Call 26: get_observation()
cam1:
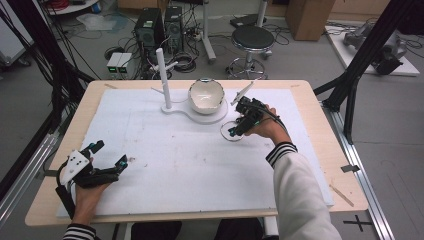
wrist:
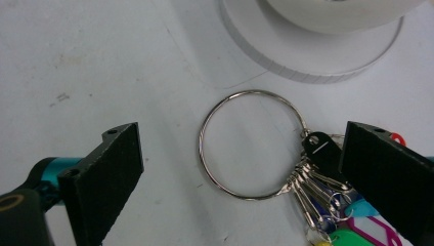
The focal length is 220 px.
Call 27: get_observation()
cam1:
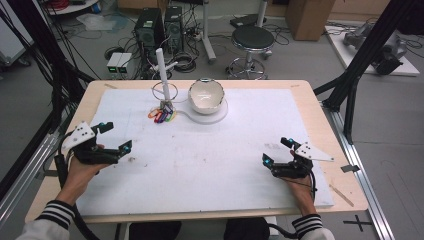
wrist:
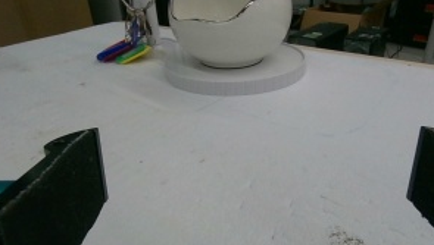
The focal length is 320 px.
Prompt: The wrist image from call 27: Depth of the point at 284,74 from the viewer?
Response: 327 mm

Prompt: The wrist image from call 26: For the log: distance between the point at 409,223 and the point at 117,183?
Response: 92 mm

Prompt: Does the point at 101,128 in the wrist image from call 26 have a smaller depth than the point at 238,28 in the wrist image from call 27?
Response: yes

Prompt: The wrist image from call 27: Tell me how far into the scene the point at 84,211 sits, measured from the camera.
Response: 79 mm

